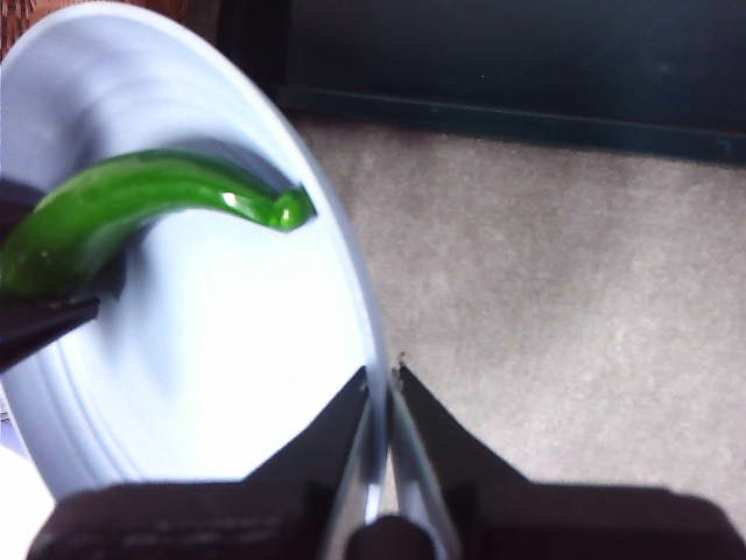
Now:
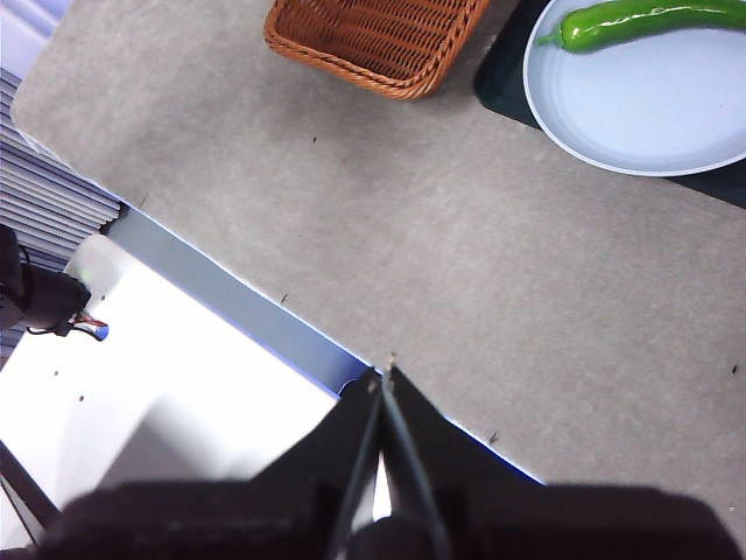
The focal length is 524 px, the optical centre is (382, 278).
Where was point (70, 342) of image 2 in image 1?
out of view
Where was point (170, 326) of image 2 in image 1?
[38, 505]
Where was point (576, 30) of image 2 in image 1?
out of view
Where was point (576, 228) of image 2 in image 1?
[435, 270]
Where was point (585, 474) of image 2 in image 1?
out of view
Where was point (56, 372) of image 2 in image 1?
out of view
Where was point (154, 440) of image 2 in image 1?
out of view
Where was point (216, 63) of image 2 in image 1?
out of view
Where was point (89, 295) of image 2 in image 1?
out of view
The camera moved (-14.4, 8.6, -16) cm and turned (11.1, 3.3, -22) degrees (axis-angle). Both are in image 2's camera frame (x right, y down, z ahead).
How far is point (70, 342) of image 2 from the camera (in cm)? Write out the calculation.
Same point in image 1: out of view, so can't triangulate
Depth ≈ 56.2 cm
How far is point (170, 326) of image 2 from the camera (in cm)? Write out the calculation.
Same point in image 1: (38, 505)
Lens distortion: small
Without the rotation = (38, 505) rotated by (-11.1, -3.3, 22) degrees = (-129, 470)
Parallax in x = -129 - 170 = -299 px
Pixels from centre = -129 - 382 = -511 px
Depth = (focal length * move right - pixels from centre * move ahead) / parallax = (524 * (-14.4) - (-511) * (-16)) / (-299) = (-7545.6 - 8176) / (-299) = -15721.6 / (-299) = 52.6 cm
